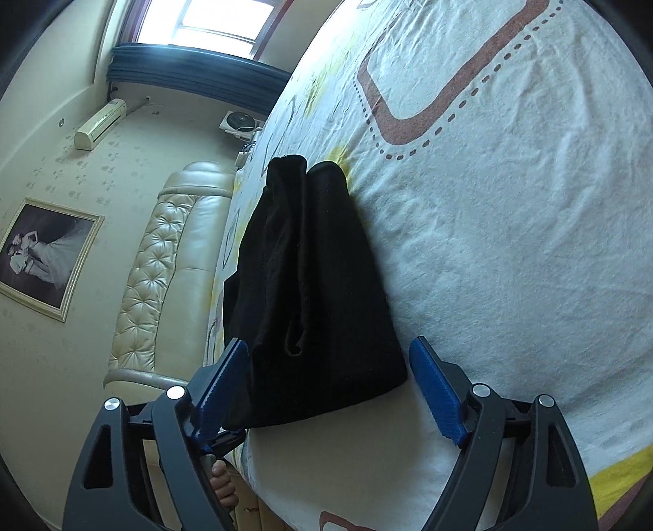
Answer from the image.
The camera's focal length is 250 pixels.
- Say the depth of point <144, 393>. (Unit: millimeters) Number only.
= 814
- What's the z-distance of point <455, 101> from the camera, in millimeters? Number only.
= 108
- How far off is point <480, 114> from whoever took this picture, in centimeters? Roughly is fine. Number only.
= 9
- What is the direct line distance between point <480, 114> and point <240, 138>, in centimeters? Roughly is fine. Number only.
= 266
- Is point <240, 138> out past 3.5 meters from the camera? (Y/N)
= N
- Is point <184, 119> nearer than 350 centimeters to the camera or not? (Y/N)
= Y
